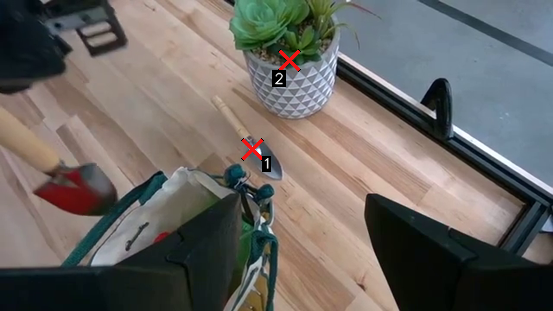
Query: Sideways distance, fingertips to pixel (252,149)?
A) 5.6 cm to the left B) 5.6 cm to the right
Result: A
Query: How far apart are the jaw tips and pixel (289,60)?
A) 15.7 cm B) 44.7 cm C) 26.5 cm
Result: C
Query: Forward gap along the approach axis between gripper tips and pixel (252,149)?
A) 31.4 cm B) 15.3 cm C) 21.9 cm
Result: A
